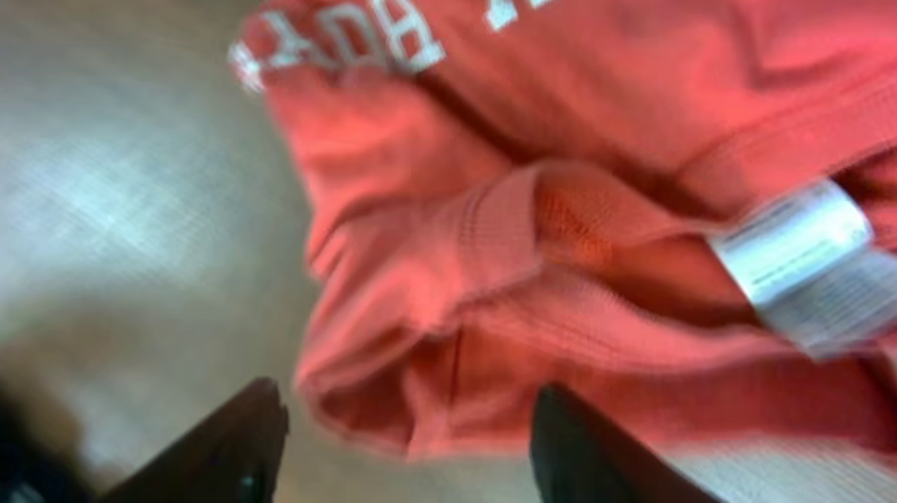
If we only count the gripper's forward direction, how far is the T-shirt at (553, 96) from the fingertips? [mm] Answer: 79 mm.
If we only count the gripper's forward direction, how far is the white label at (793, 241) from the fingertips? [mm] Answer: 53 mm.
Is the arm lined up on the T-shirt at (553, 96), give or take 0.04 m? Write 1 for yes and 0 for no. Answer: 0
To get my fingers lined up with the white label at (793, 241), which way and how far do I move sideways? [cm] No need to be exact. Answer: Right by 11 cm.
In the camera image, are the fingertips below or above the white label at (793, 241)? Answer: Below.
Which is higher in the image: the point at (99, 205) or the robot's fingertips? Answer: The point at (99, 205).
